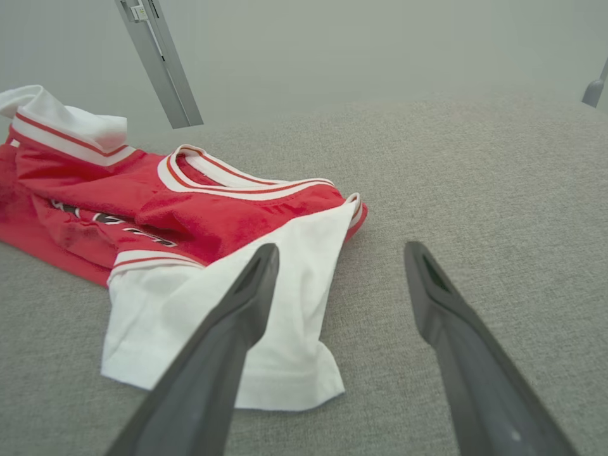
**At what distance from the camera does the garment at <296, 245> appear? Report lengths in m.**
0.176

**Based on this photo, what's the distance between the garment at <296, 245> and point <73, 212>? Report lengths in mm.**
178

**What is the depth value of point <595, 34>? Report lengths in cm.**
62.6

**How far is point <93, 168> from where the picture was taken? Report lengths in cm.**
26.2

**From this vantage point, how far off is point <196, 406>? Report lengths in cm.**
6.1

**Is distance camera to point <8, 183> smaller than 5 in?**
no

